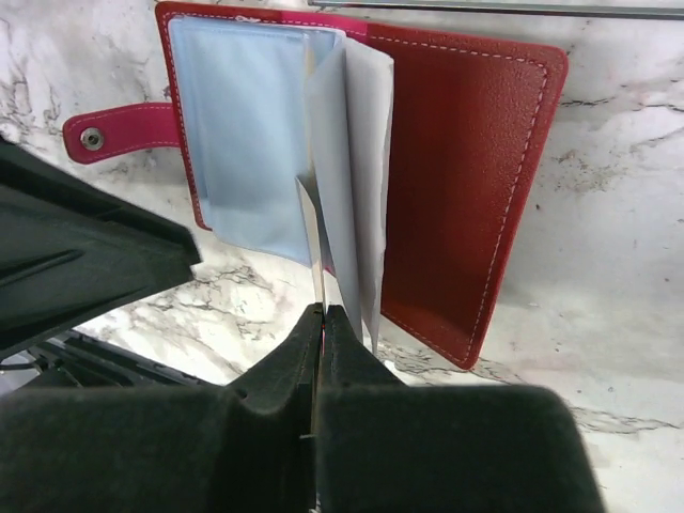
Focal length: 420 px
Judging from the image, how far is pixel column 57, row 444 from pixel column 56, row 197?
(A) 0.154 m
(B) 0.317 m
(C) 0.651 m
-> A
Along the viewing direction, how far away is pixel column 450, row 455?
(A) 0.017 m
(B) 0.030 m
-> B
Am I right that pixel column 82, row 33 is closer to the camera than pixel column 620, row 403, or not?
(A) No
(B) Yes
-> A
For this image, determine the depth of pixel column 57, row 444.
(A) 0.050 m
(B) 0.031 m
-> B
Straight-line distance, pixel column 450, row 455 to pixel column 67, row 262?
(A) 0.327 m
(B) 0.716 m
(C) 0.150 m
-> C
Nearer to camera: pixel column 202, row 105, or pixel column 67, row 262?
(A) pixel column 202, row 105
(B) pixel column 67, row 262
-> B
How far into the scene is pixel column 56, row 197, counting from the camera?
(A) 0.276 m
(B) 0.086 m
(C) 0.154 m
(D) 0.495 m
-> C
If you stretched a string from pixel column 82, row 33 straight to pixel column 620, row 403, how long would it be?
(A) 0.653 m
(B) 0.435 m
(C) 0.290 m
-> C
